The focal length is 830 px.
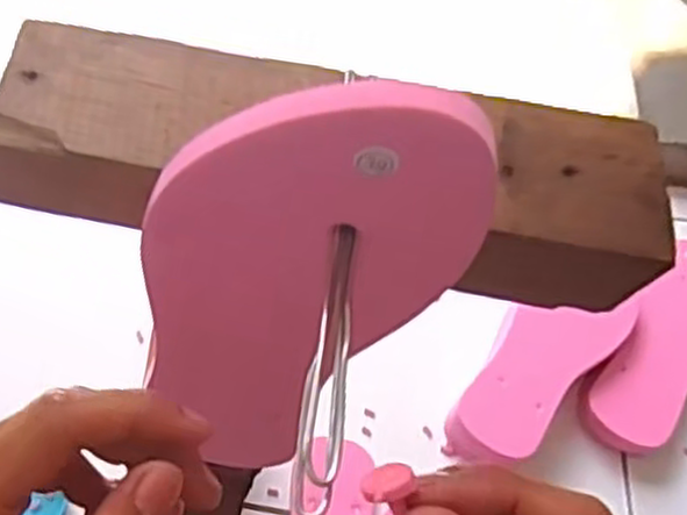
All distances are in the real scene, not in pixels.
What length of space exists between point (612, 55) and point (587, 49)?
3.5 cm

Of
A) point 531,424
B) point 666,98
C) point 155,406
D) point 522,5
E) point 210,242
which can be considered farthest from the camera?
point 522,5

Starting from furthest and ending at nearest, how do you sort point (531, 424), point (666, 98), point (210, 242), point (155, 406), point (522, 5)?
point (522, 5), point (666, 98), point (531, 424), point (210, 242), point (155, 406)

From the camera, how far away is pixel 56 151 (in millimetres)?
248

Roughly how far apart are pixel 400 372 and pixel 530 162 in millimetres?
582

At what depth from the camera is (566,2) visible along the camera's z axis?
120.3 cm

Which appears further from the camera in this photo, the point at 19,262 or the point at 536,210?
the point at 19,262

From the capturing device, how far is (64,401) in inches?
8.64

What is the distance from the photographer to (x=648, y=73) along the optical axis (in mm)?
1048

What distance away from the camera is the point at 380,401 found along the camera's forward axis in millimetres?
848

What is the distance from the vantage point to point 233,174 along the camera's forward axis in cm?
23.8

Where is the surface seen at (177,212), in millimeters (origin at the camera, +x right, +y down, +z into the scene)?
(-52, -14, 253)

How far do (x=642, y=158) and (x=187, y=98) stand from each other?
0.146m

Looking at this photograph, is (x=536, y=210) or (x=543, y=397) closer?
(x=536, y=210)

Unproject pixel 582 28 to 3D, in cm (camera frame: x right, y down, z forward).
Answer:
(29.5, -29.9, 117.7)

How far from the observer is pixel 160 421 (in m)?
0.230

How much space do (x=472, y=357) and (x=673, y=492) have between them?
216 millimetres

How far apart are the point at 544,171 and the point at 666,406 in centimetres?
64.3

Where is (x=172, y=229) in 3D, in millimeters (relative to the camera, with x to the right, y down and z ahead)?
(-55, -9, 261)

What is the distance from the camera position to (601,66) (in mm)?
1152

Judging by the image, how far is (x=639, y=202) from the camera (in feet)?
0.934

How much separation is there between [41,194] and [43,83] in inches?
1.46
